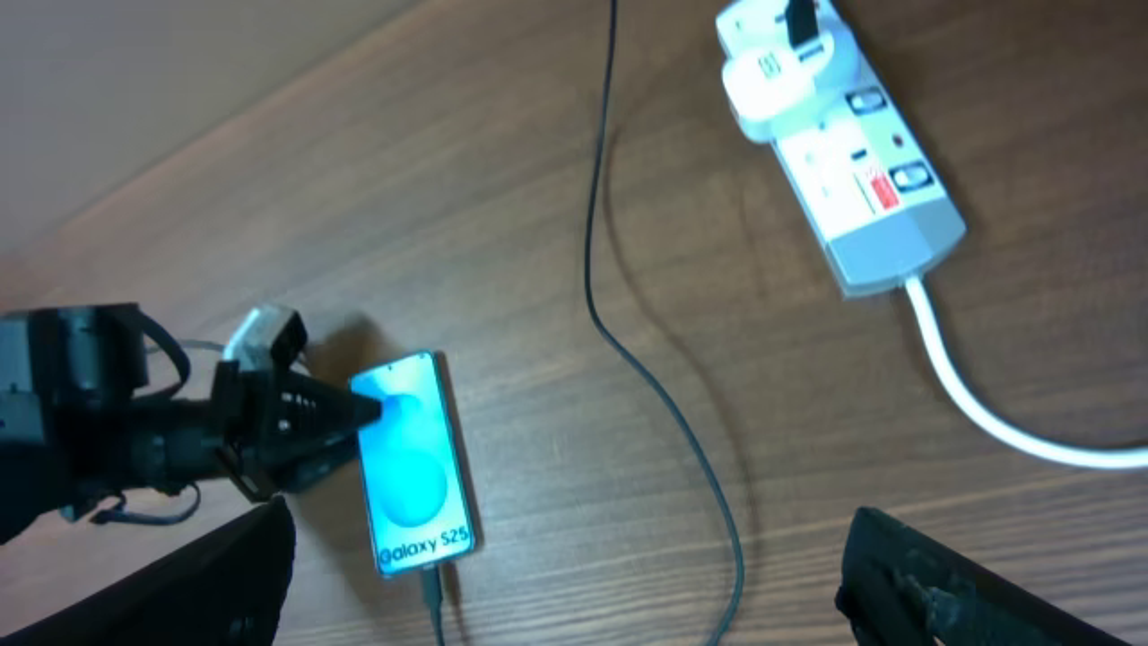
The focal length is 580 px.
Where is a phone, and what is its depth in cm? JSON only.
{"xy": [408, 456], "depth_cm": 40.9}
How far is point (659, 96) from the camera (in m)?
0.41
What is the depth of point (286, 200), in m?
0.55
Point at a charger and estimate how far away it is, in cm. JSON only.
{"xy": [811, 104], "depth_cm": 31.7}
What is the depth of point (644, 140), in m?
0.41
